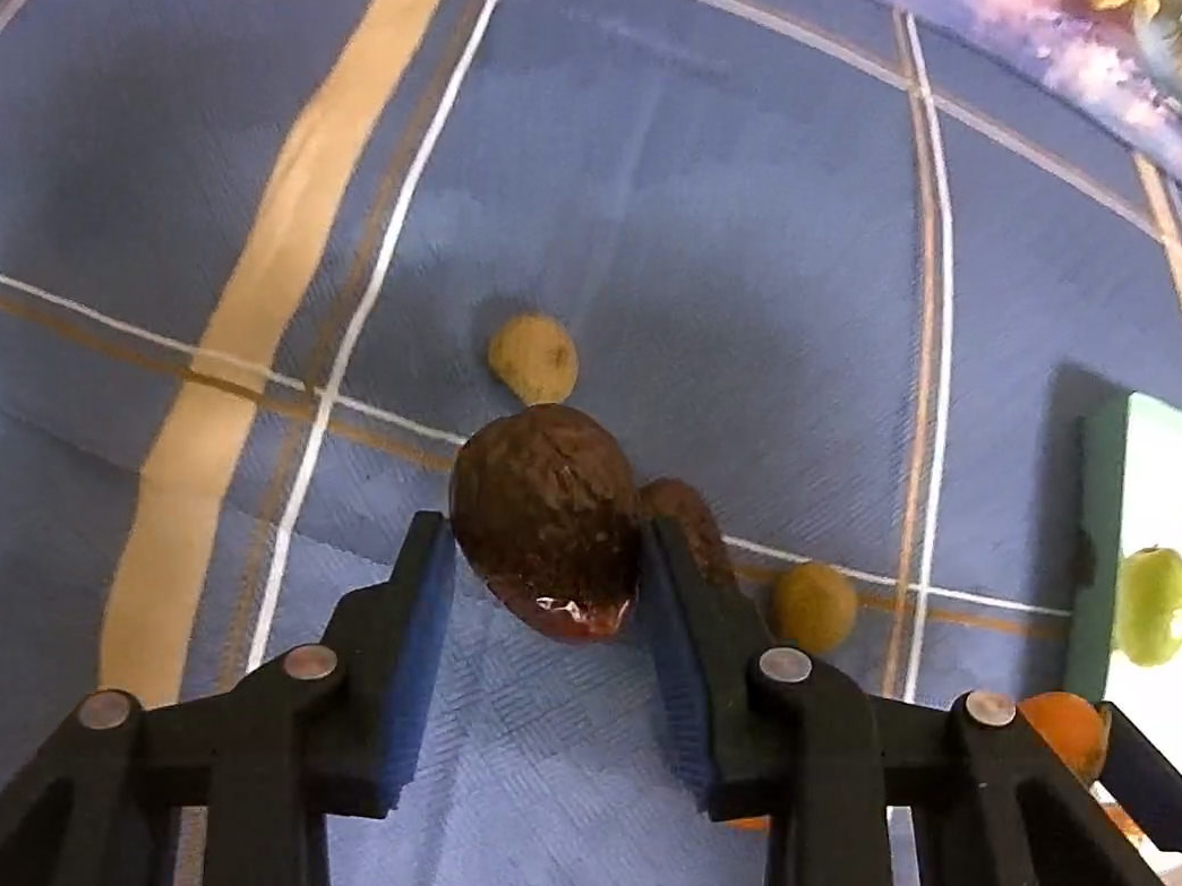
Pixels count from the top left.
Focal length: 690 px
If someone pokes the left side of the smaller green fruit located at 812,601 from the camera's perspective, does it slide farther or closer with respect to the brown wrinkled fruit located at 541,483?
A: closer B: farther
B: farther
Assuming grippers parked at each side edge of the image and the closer one picks things up, will the right gripper pick up the smaller green fruit located at 812,601?
A: no B: yes
B: yes
Is it true that the smaller green fruit located at 812,601 is closer to the camera than the brown wrinkled fruit located at 541,483?
A: no B: yes
A: no
Someone says the brown wrinkled fruit located at 541,483 is farther from the camera than the smaller green fruit located at 812,601. Are they right?
A: no B: yes
A: no
